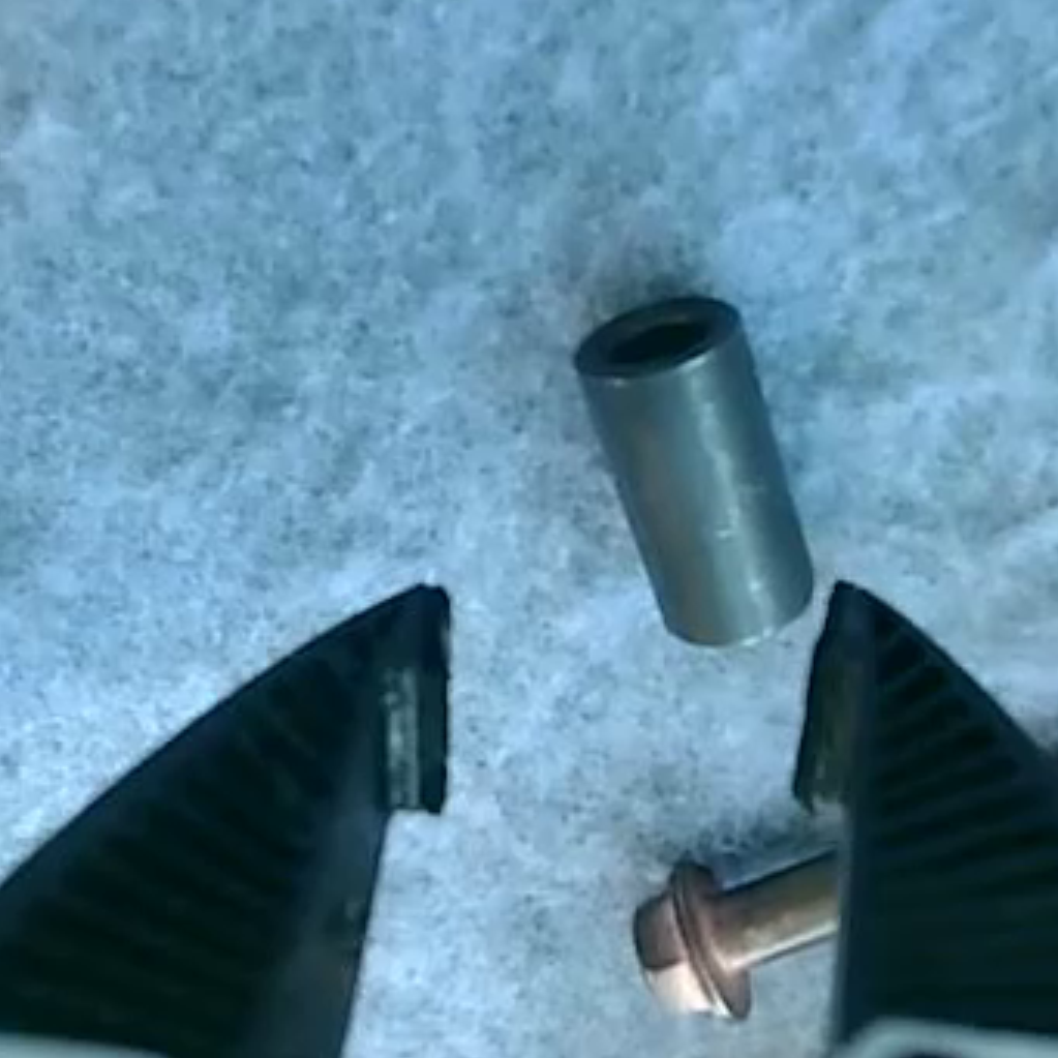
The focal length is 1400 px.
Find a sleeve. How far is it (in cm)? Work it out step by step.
Pixel: (699, 470)
Opposite edges: (647, 306), (748, 642)
Apparent size = √((748 - 647)² + (642 - 306)²) = 351 px
Physical size ≈ 3.8 cm
Distance = focal length × physical size / apparent size = 1400 × 3.8 / 351 = 15.2 cm
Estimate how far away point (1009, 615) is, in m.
0.162
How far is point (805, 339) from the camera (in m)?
0.150
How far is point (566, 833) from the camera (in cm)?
18.3
